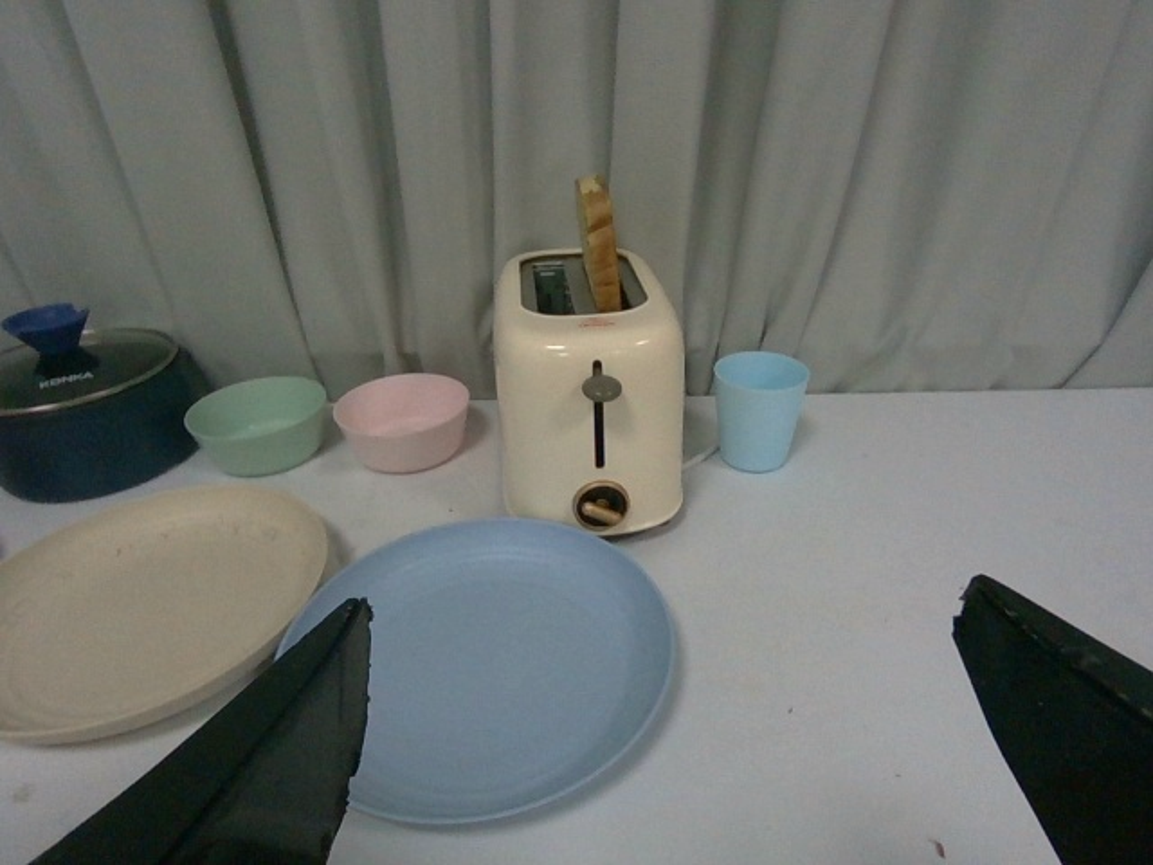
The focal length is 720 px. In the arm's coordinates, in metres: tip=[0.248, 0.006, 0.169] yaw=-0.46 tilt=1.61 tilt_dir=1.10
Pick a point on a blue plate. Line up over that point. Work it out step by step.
Blue plate: at (489, 665)
Spot straight below the gripper: below the image
Error right in the image ≈ -0.067 m
Error up in the image ≈ 0.235 m
Image right, in the arm's axes = (cos(yaw), sin(yaw)) = (cos(-0.46), sin(-0.46)) = (0.896, -0.444)
Image up, in the arm's axes = (-sin(yaw), cos(yaw)) = (0.444, 0.896)
Move = error right · image right + error up · image up = -0.067 · (0.896, -0.444) + 0.235 · (0.444, 0.896) = (0.044, 0.240) m
Target = tip + move = (0.248, 0.006) + (0.044, 0.240) = (0.292, 0.246) m
Distance to move = √(0.044² + 0.240²) = 0.244 m
Lined up before the move (within 0.02 m)? 0.244 ≥ 0.02, so no
